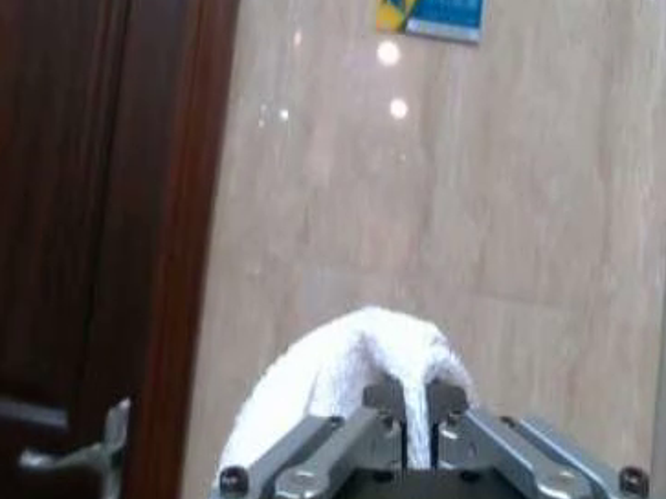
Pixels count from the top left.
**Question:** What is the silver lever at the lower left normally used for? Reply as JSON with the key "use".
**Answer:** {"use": "opening and closing a door"}

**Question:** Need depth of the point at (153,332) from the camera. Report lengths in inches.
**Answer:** 27.2

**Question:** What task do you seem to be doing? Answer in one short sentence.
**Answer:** I seem to be picking up or moving a white towel with my gripper.

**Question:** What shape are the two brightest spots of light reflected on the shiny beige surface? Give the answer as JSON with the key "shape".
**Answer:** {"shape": "round"}

